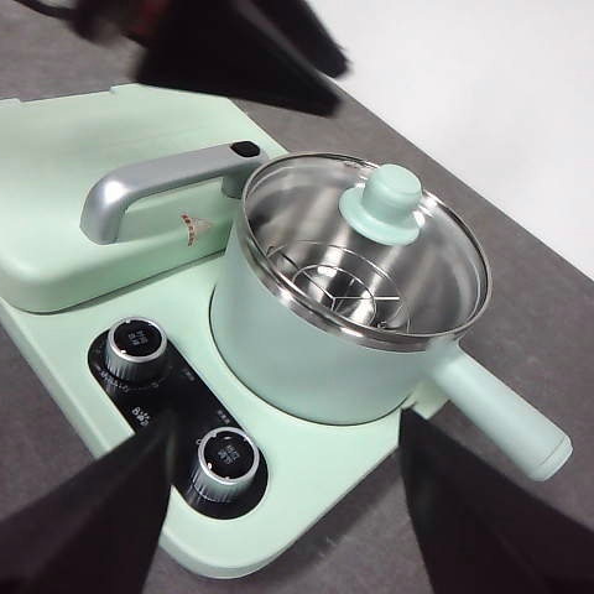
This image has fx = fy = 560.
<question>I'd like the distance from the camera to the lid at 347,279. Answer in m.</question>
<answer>0.386m</answer>
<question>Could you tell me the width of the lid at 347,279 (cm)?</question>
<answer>9.6cm</answer>
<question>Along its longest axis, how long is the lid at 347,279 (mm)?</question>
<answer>153mm</answer>
